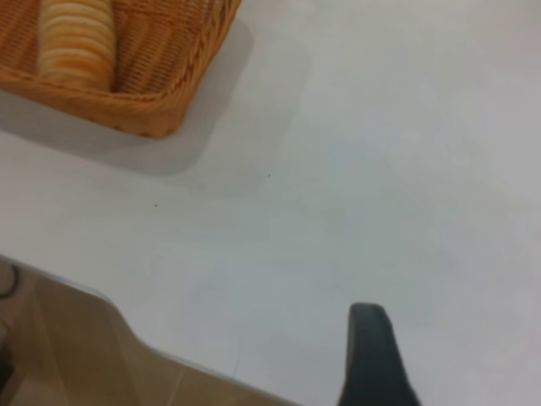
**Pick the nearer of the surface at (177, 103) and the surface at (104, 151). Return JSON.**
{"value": "surface at (177, 103)"}

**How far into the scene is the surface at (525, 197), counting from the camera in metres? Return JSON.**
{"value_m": 0.490}

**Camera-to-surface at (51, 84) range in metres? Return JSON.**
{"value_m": 0.398}

